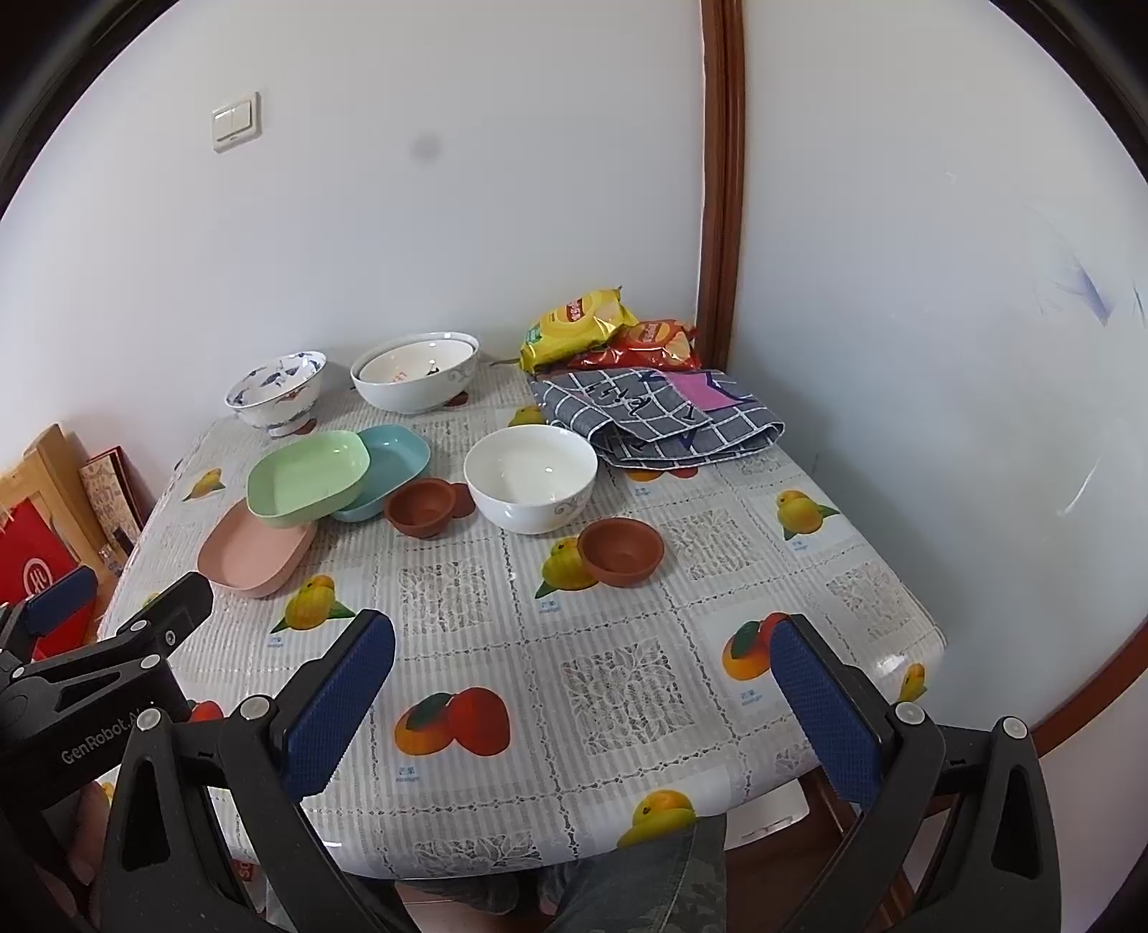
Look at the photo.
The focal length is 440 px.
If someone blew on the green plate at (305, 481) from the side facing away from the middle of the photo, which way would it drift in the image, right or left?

right

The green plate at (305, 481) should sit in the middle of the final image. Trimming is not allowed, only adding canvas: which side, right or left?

left

